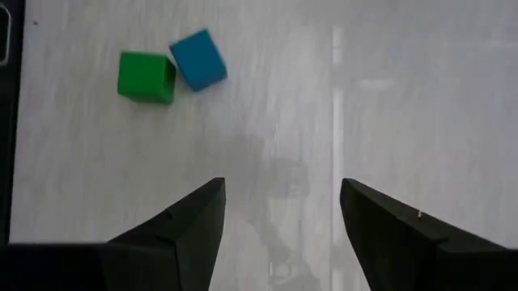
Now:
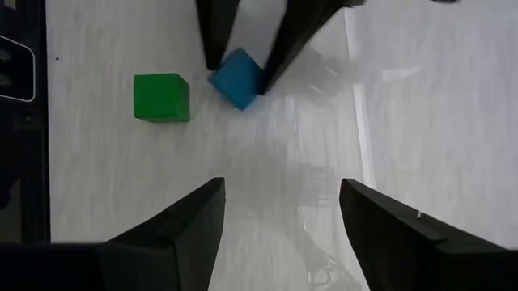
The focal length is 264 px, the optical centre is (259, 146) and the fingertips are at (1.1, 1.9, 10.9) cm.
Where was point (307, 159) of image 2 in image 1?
[281, 152]
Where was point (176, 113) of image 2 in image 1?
[161, 95]
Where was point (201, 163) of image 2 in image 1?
[179, 148]
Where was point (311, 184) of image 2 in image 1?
[282, 176]
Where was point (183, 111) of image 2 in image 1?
[167, 94]
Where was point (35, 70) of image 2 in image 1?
[10, 30]
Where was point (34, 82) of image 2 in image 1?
[8, 43]
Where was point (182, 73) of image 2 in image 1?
[168, 55]
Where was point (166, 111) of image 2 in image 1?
[152, 91]
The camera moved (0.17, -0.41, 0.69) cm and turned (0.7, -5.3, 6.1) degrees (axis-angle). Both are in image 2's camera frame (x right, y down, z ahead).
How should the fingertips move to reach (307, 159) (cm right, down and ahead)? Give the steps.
Same point in image 1: (281, 152)
Lens distortion: small
Corrected for the turn = (281, 152) rotated by (-0.7, 5.3, -6.1) degrees = (307, 152)
Disparity in y = 152 - 159 = -7 px, too small to triangulate
Depth ≈ 20.3 cm
Right of the camera = (x - centre x) · depth / focal length = (307 - 259) · 20.3 / 264 = 3.7 cm
Down from the camera = (y - centre y) · depth / focal length = (159 - 146) · 20.3 / 264 = 1.0 cm
From the fingertips = (right, down, depth) - fingertips = (3.7, 1.0, 20.3) - (1.1, 1.9, 10.9) = (2.6, -0.9, 9.4) cm
Would closing now pinch that exact spot? no
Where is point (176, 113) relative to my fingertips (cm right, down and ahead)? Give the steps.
Same point in image 1: (161, 95)
Lens distortion: small
Corrected for the turn = (161, 95) rotated by (-0.7, 5.3, -6.1) degrees = (184, 109)
Disparity in x = 184 - 176 = 8 px, too small to triangulate
Depth ≈ 17.8 cm
Right of the camera = (x - centre x) · depth / focal length = (176 - 259) · 17.8 / 264 = -5.6 cm
Down from the camera = (y - centre y) · depth / focal length = (113 - 146) · 17.8 / 264 = -2.2 cm
From the fingertips = (right, down, depth) - fingertips = (-5.6, -2.2, 17.8) - (1.1, 1.9, 10.9) = (-6.7, -4.1, 6.9) cm
Would closing now pinch that exact spot? no
